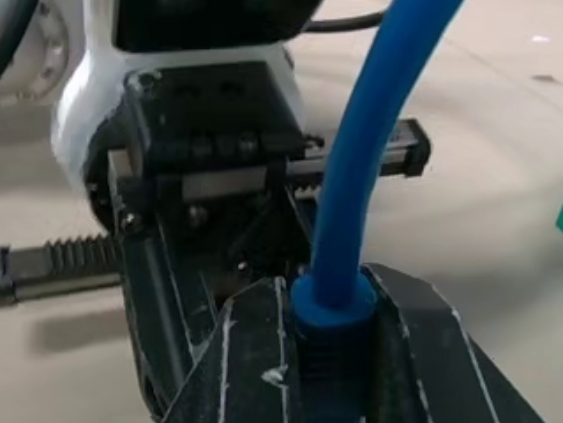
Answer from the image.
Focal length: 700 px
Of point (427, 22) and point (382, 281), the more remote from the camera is point (382, 281).
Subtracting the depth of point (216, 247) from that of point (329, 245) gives -7cm.
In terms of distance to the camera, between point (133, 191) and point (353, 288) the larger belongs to point (133, 191).
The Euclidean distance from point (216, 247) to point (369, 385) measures 7cm.
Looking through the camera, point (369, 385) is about 8cm away.
